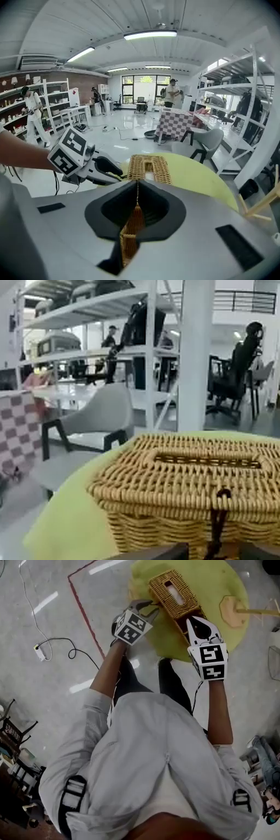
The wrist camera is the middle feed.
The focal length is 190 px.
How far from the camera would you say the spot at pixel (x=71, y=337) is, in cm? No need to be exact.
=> 209 cm
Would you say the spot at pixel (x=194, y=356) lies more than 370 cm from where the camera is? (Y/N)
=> N
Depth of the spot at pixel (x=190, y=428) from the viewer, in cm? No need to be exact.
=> 183 cm
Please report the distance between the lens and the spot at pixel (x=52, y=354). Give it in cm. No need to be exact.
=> 200 cm
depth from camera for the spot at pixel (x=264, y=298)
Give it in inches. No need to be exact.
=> 197 in
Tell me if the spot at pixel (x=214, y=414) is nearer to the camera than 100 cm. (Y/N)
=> N
